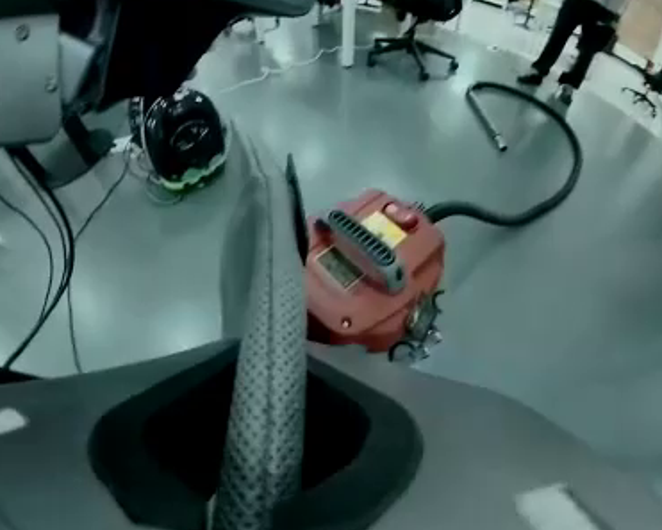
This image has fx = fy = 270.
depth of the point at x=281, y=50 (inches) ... 66.8
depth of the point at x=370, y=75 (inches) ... 56.9
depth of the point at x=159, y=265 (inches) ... 32.1
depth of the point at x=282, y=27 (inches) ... 81.3
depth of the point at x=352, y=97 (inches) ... 51.6
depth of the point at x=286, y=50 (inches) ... 66.5
